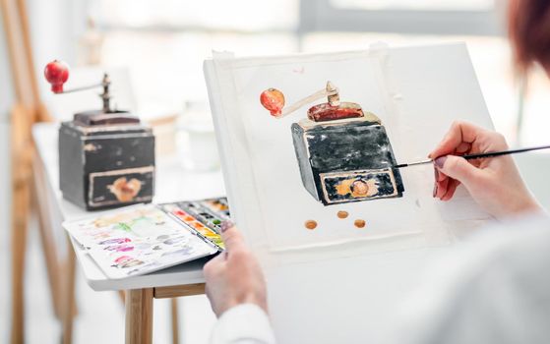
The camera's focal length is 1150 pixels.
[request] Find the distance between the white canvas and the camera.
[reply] Approximately 1.63 meters.
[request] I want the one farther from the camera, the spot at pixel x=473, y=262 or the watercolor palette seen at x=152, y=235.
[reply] I'd go with the watercolor palette seen at x=152, y=235.
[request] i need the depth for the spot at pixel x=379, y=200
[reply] Roughly 1.56 meters.
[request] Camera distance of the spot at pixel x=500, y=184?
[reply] It's about 1.54 meters away.
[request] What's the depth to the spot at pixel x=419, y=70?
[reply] Estimated at 1.67 meters.
